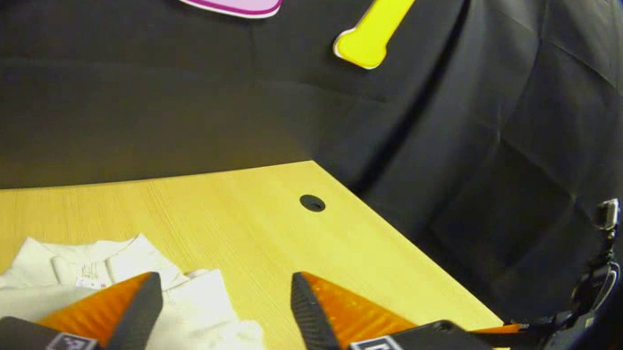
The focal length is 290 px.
Prompt: is point column 374, row 73 behind point column 30, row 324 depth-wise
(Y/N)
Response: Y

Prompt: how far is point column 317, row 79 from point column 234, row 145 in real life
[centimetres]
Response: 17.7 cm

Prompt: Point column 317, row 79 or point column 162, row 220: which one is nearer the camera?
Response: point column 162, row 220

